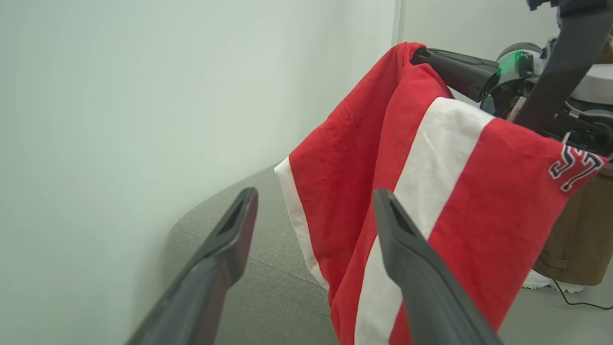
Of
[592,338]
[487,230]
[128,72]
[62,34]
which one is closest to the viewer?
[487,230]

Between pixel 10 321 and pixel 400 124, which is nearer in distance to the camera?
pixel 400 124

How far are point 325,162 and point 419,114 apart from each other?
0.303 ft

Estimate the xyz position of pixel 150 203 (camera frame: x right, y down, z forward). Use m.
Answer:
(-0.309, 0.063, 0.571)

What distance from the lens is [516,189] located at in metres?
0.160

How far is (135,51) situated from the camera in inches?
19.13

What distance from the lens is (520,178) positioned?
0.521 ft

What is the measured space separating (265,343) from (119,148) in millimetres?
413

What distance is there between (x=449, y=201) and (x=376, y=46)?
51.34 inches

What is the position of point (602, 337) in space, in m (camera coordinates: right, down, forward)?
(0.800, 0.445, 0.677)

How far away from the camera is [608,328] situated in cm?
70.2

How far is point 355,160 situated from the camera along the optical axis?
10.24 inches

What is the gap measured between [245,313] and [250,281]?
0.199 ft

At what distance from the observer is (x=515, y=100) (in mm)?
216

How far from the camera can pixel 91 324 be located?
0.508m

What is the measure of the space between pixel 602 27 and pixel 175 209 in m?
0.675

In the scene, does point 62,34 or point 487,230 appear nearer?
point 487,230

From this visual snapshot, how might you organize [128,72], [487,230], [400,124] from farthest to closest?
1. [128,72]
2. [400,124]
3. [487,230]

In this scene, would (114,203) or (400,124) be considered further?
(114,203)

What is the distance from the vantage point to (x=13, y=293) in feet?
1.312

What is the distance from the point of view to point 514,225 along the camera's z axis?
16.2 centimetres

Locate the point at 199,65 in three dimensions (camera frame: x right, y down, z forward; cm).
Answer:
(-21.5, -21.8, 59.4)

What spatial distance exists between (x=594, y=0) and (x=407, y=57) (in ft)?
0.398
